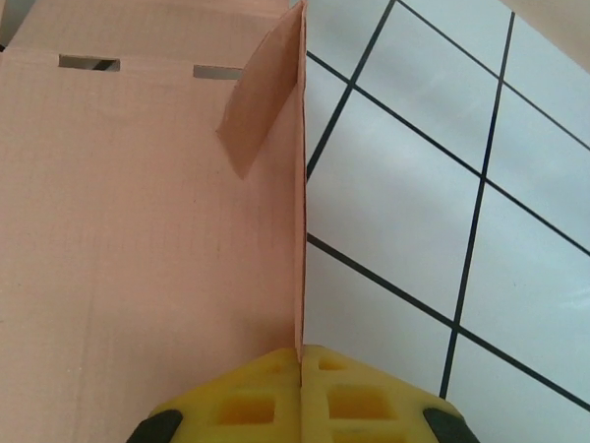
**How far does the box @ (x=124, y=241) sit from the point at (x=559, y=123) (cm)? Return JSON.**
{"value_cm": 32.3}

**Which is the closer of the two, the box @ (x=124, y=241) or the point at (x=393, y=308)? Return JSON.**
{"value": "box @ (x=124, y=241)"}

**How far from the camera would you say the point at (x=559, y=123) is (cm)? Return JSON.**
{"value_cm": 30.1}

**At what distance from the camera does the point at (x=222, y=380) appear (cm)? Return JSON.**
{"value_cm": 7.4}

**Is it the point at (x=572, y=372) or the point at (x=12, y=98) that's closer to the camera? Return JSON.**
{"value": "point at (x=12, y=98)"}

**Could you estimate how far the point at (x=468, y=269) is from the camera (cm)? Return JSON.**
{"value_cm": 20.7}

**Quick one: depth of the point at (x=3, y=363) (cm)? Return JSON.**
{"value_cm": 11.2}

